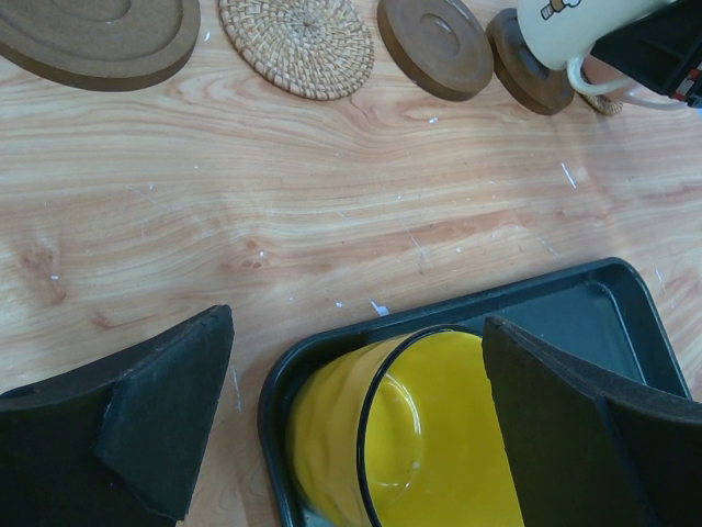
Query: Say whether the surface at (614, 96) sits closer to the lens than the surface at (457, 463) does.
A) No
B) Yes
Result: A
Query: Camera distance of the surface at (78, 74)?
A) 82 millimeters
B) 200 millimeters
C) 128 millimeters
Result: B
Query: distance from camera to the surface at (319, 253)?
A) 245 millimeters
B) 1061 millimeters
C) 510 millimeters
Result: A
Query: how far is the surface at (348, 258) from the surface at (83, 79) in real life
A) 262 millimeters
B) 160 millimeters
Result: B
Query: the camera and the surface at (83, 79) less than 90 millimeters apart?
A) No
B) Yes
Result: A
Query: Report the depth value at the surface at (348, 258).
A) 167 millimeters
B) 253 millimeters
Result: B
